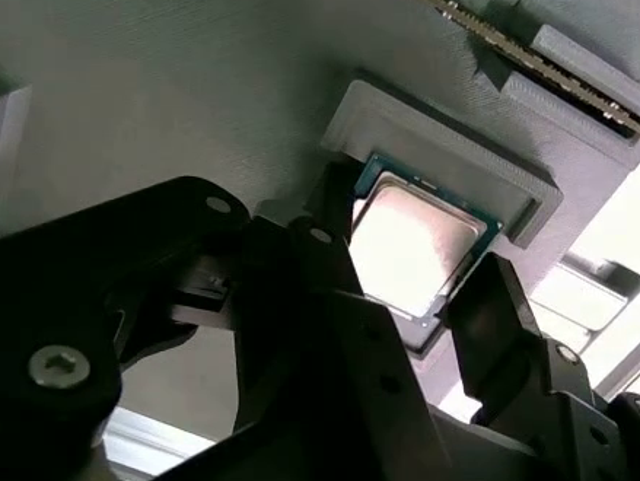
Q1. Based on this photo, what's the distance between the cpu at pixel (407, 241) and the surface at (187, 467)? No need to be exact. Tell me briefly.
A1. Just about 88 mm.

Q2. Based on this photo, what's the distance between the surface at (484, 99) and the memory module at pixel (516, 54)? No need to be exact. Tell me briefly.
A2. Just about 29 mm.

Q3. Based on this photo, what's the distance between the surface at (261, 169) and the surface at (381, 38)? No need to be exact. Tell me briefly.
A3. Just about 44 mm.

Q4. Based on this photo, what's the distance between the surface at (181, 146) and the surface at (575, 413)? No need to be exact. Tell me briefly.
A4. Just about 110 mm.

